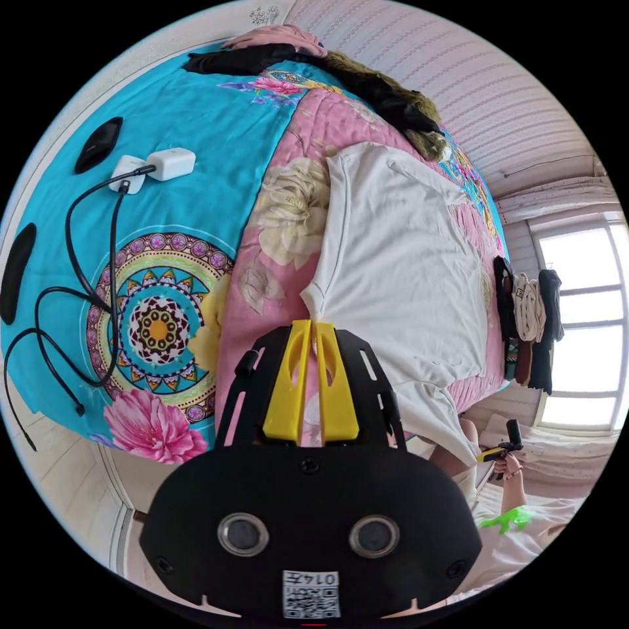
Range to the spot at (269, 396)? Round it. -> 7 centimeters
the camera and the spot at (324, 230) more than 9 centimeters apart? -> yes
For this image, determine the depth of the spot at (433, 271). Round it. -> 31 centimeters
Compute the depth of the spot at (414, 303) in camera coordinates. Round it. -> 27 centimeters
